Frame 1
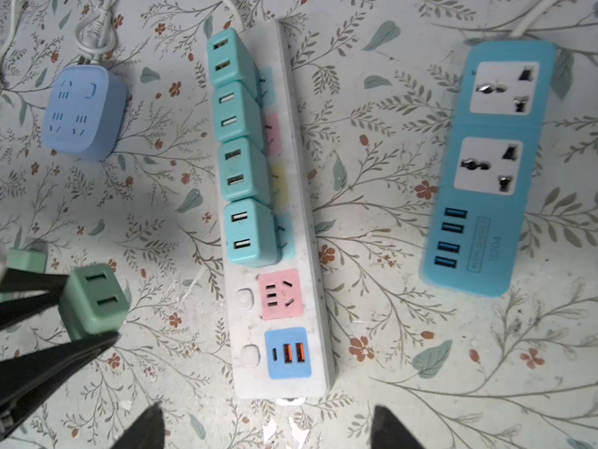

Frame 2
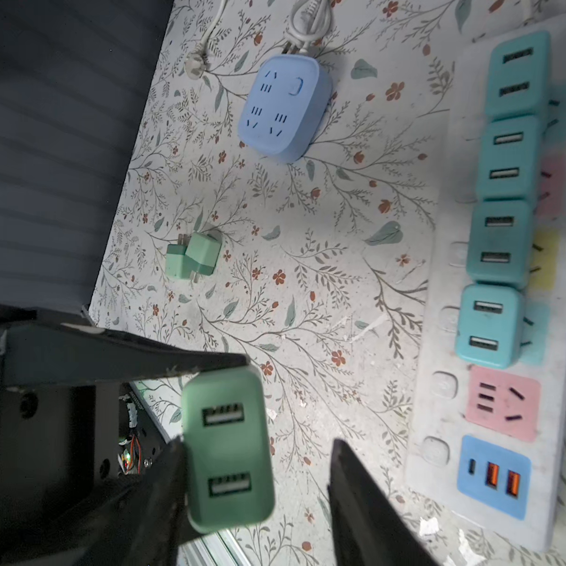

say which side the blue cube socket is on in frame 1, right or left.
Left.
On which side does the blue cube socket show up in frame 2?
Right.
